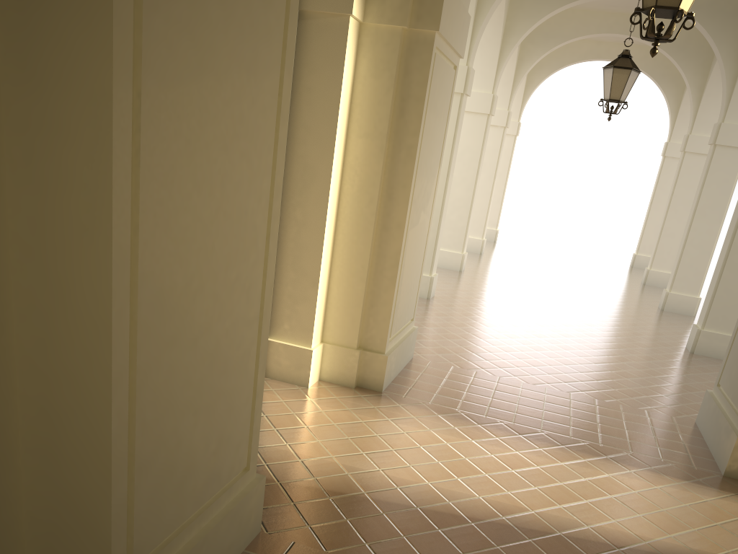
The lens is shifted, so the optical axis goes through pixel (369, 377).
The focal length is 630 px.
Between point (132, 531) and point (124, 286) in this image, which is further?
point (132, 531)

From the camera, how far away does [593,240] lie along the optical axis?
28.7 metres

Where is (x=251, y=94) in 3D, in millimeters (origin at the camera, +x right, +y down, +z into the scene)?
(-540, -1306, 2909)

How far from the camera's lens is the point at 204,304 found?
2.93 metres

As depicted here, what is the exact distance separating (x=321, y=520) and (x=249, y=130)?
2641 mm

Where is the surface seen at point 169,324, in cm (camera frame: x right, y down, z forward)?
(-85, -23, 270)

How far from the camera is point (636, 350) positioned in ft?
34.3

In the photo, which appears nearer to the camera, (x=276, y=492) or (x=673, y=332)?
(x=276, y=492)

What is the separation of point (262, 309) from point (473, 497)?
247cm

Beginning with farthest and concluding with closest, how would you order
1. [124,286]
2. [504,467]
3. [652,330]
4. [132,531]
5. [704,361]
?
[652,330]
[704,361]
[504,467]
[132,531]
[124,286]

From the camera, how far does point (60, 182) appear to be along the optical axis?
222 cm

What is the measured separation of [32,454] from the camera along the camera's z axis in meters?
2.64

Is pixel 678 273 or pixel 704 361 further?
pixel 678 273

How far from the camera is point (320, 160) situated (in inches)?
239

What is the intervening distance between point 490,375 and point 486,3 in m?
6.41

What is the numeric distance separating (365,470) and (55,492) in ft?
9.47

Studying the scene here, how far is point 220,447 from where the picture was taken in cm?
345

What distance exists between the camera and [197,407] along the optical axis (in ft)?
10.2

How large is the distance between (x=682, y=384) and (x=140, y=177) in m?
8.53

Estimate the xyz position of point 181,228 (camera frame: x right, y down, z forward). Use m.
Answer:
(-0.78, -0.62, 2.61)

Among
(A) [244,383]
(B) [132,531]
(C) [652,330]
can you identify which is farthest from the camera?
(C) [652,330]

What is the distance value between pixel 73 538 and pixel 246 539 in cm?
143

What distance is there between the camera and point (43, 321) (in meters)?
2.42
